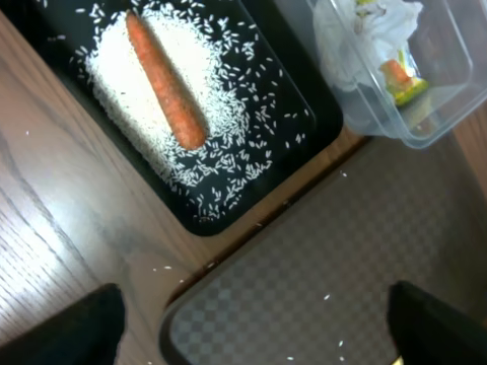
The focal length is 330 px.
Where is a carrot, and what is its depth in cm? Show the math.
Pixel: (182, 115)
Edge pixels: (152, 85), (174, 74)
Size in pixels = sqrt((174 - 152)**2 + (85 - 74)**2) = 25 px
True size ~ 2.2 cm
Depth = focal length * true size / size in pixels = 330 * 2.2 / 25 = 29.0 cm
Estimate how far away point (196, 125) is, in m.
0.297
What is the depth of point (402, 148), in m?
0.387
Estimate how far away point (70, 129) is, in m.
0.296
